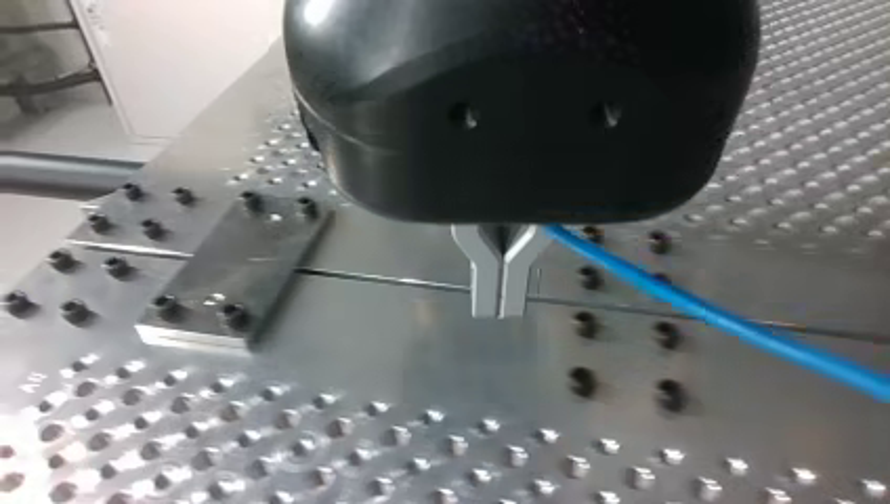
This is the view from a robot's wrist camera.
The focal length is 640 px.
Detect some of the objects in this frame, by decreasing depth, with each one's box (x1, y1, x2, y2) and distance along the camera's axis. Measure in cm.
- dark metal pipe: [0, 151, 143, 200]; 42.2 cm
- black bolt: [172, 187, 195, 206]; 33.5 cm
- black bolt: [239, 191, 262, 212]; 32.0 cm
- black bolt: [86, 212, 111, 233]; 31.8 cm
- black bolt: [141, 218, 166, 242]; 31.3 cm
- black bolt: [581, 225, 605, 244]; 29.8 cm
- black bolt: [46, 250, 76, 273]; 29.7 cm
- black bolt: [649, 231, 672, 254]; 29.2 cm
- black bolt: [103, 256, 132, 279]; 29.2 cm
- black bolt: [2, 290, 34, 317]; 27.8 cm
- black bolt: [579, 265, 602, 290]; 27.4 cm
- black bolt: [61, 300, 90, 326]; 27.1 cm
- black bolt: [153, 294, 181, 321]; 26.5 cm
- black bolt: [218, 304, 250, 330]; 25.7 cm
- black bolt: [573, 311, 598, 338]; 25.2 cm
- black bolt: [655, 321, 682, 351]; 24.7 cm
- metal plate: [0, 250, 890, 504]; 23.5 cm
- black bolt: [569, 368, 598, 399]; 23.1 cm
- black bolt: [655, 380, 686, 414]; 22.6 cm

